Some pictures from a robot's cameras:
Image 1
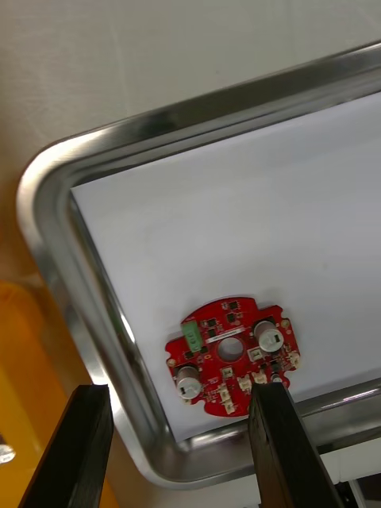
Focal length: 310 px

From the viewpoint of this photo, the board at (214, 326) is 22 cm away.
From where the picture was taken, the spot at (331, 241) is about 21 cm away.
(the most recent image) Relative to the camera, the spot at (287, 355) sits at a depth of 22 cm.
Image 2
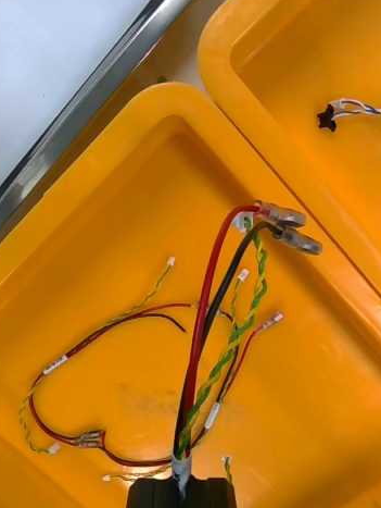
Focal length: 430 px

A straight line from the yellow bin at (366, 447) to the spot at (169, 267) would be 21 cm long.
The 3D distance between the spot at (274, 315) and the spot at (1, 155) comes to 21 cm.
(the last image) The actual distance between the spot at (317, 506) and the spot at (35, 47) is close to 39 cm.
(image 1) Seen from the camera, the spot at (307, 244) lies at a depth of 21 cm.
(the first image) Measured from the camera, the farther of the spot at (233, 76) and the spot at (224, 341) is the spot at (224, 341).
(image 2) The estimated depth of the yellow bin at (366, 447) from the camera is 32 cm.
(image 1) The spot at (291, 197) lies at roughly 20 cm from the camera.
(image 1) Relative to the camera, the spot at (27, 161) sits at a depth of 18 cm.
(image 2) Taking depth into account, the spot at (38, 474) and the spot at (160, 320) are 17 cm apart.
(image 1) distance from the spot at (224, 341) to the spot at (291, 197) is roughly 11 cm
